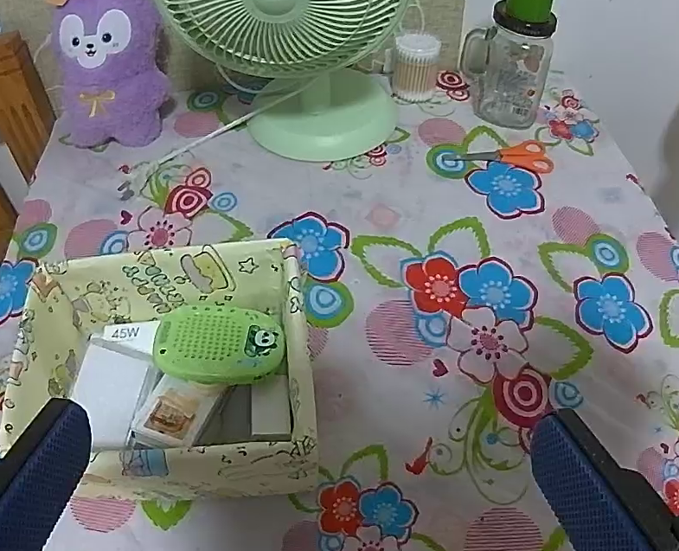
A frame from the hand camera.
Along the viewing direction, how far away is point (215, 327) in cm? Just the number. 37
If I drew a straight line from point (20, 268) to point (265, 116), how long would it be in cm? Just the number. 32
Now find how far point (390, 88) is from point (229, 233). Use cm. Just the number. 30
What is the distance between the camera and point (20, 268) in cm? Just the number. 47
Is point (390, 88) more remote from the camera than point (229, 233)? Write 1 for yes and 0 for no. 1
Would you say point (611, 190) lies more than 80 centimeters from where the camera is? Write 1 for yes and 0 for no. 0
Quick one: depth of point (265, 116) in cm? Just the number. 58
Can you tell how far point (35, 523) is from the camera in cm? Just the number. 8
